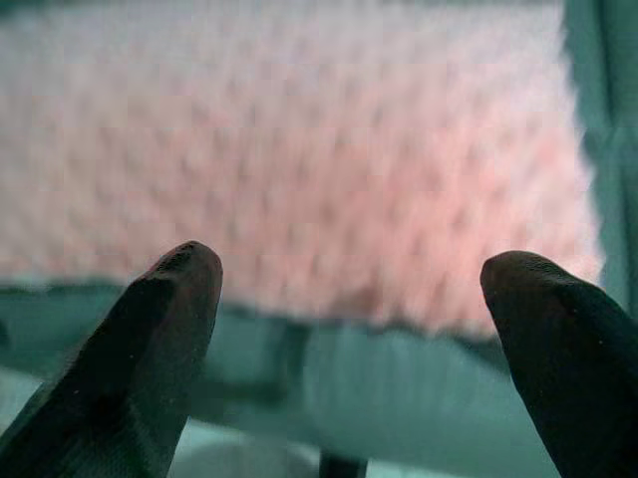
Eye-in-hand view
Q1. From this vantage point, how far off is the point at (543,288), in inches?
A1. 3.1 inches.

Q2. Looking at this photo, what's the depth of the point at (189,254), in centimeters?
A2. 9.5 centimeters.

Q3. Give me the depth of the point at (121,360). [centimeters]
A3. 6.0 centimeters.

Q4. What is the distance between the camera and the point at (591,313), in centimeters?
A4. 6.8 centimeters.

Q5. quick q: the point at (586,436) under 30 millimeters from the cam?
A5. No.

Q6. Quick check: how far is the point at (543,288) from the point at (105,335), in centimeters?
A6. 8.0 centimeters.

